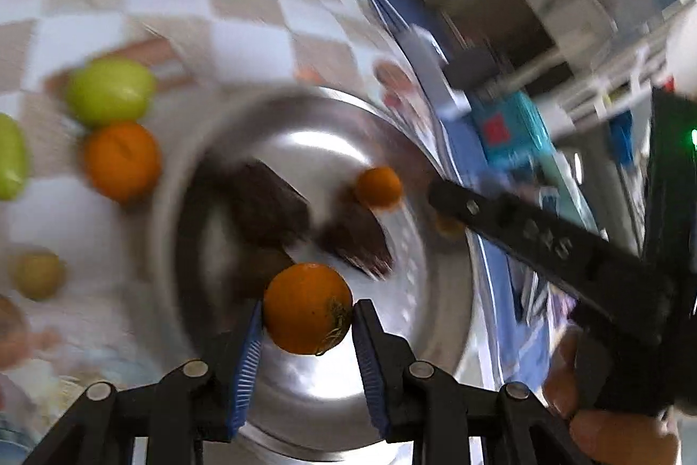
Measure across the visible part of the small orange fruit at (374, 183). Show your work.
Physical span ~ 3.2 cm
Edge pixels: (365, 170), (392, 208)
Apparent span = sqrt((392 - 365)**2 + (208 - 170)**2) = 47 px
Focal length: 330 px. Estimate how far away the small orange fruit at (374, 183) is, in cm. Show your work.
Depth = focal length * physical span / apparent span = 330 * 3.2 / 47 = 22.5 cm
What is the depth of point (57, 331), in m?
0.122
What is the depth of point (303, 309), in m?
0.110
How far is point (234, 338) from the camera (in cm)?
9.2
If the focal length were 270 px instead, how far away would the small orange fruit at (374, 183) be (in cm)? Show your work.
Depth = focal length * physical span / apparent span = 270 * 3.2 / 47 = 18.4 cm
